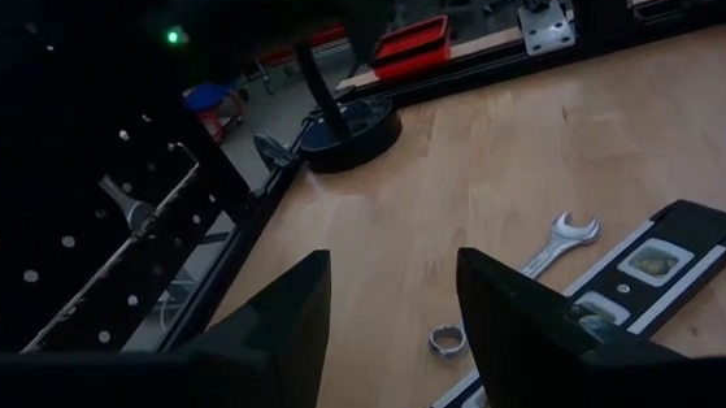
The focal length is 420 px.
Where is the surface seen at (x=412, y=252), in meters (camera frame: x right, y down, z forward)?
(0.039, 0.038, 0.334)

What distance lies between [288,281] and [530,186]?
0.301 metres

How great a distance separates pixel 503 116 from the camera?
450mm

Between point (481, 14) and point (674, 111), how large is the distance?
2.991 metres

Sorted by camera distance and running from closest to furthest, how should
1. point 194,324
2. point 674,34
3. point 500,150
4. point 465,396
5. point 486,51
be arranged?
point 465,396 → point 194,324 → point 500,150 → point 674,34 → point 486,51

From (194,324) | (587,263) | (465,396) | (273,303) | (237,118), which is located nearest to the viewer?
(273,303)

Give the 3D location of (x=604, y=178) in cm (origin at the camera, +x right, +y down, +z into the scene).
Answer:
(18.2, -1.9, 31.7)

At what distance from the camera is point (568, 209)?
1.009ft

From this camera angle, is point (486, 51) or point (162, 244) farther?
point (486, 51)

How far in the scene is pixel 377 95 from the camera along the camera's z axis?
59.6 cm

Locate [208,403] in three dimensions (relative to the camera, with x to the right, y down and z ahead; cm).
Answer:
(-1.4, 1.8, 3.8)

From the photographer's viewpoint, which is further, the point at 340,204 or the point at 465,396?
the point at 340,204

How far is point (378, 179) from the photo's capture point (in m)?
0.443

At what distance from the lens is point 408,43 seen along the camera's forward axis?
616 millimetres

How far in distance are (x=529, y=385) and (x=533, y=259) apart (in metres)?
0.226

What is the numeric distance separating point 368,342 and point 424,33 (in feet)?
1.623

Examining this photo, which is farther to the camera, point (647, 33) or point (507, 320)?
point (647, 33)

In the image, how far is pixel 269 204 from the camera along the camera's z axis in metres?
0.476

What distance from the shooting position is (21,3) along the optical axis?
0.982 feet

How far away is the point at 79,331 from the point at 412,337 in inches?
8.92

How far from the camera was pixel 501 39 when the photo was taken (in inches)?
23.10

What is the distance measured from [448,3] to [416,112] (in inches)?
124.46

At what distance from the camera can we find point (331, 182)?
0.479m
